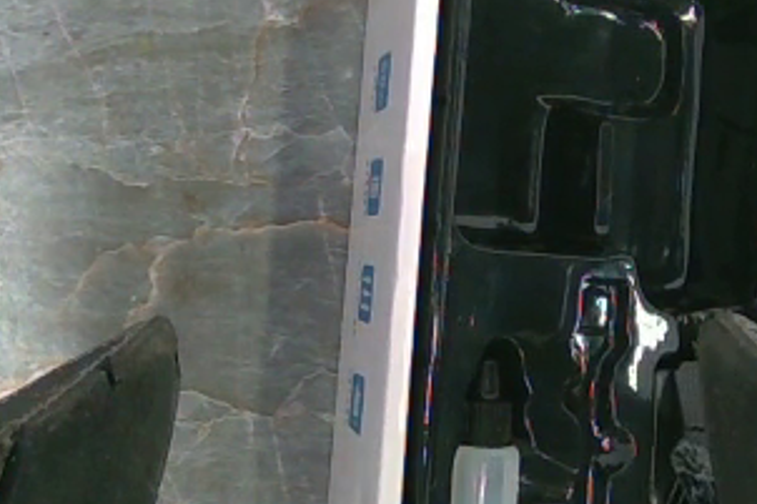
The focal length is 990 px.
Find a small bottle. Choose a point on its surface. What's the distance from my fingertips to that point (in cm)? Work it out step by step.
Where the fingertips would meet: at (435, 342), depth ≈ 14.9 cm
Small bottle: at (487, 460), depth ≈ 25.8 cm
Ahead = object depth − fingertip depth = 25.8 − 14.9 = 10.9 cm
Right of the fingertips ≈ 1.2 cm
Down from the fingertips ≈ 4.4 cm
Distance = √(ahead² + right² + down²) = √(10.9² + 1.2² + 4.4²) = 11.8 cm
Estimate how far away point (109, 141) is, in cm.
27.7
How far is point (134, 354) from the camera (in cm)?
12.7
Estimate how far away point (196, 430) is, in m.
0.285
